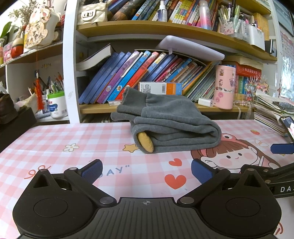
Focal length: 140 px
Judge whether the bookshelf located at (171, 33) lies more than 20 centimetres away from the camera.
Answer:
yep
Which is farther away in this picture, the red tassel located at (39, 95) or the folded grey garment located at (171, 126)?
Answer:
Probably the red tassel.
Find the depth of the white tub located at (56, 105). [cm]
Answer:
The depth is 41.7 centimetres.
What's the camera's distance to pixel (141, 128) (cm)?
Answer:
Somewhere near 24.0 centimetres.
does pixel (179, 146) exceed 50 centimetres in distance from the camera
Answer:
nope
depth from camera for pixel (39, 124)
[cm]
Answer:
Estimated at 42.8 centimetres.
